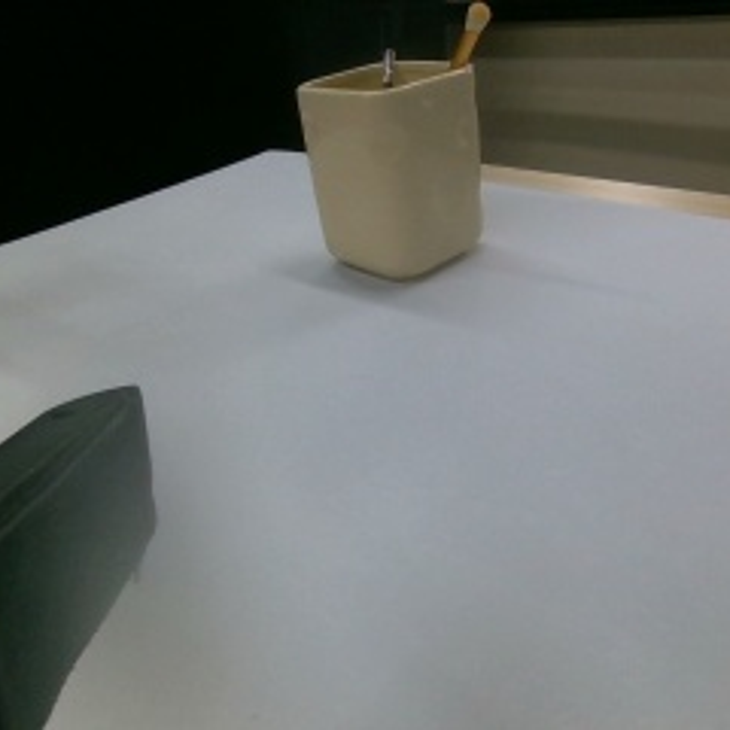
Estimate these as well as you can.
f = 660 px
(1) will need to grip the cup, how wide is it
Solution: 9.6cm
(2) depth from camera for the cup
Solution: 35.1cm
